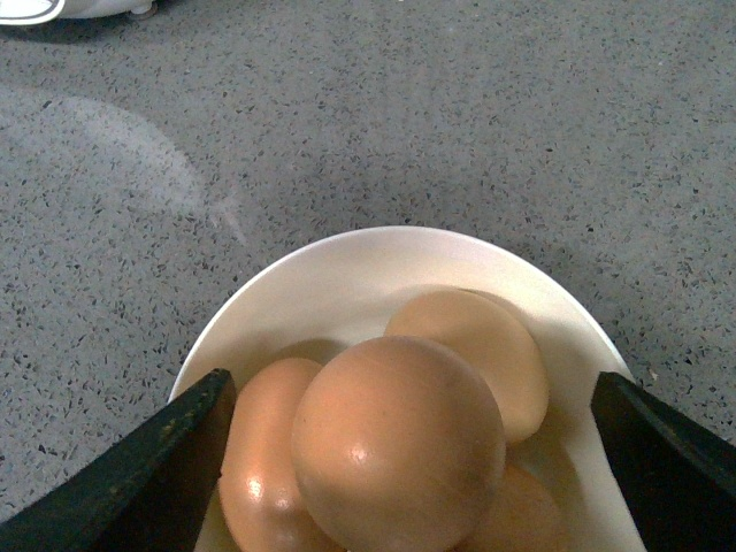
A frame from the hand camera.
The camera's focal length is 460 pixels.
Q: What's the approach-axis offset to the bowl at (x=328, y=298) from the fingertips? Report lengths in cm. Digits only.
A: 4.5
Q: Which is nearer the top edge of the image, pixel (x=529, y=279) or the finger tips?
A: pixel (x=529, y=279)
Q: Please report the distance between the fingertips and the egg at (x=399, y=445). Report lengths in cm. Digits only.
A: 2.5
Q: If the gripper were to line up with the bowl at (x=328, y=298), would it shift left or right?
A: left
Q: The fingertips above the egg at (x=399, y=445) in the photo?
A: yes
